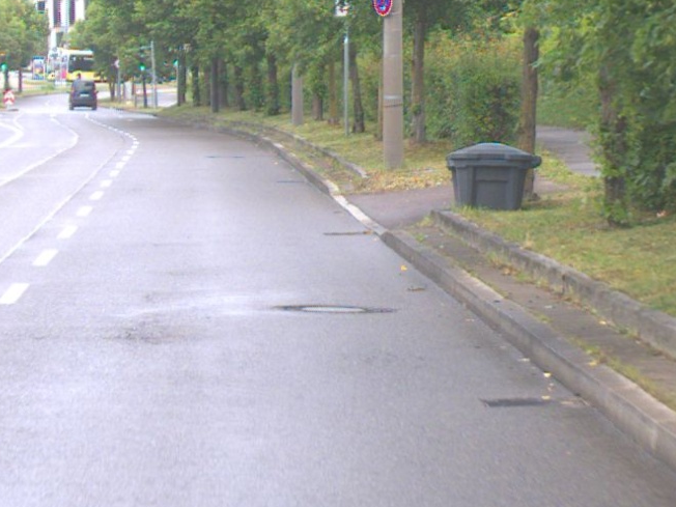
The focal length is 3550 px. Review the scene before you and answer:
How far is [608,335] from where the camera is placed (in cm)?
2006

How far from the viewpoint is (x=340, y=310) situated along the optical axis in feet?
80.5

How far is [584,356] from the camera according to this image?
63.3 ft

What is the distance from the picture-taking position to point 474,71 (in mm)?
53802

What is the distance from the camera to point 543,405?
1749 cm

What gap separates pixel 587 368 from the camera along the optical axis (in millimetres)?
19066

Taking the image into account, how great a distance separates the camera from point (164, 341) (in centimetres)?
2140

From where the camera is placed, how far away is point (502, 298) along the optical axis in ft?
80.5

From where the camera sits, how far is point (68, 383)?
18443 millimetres
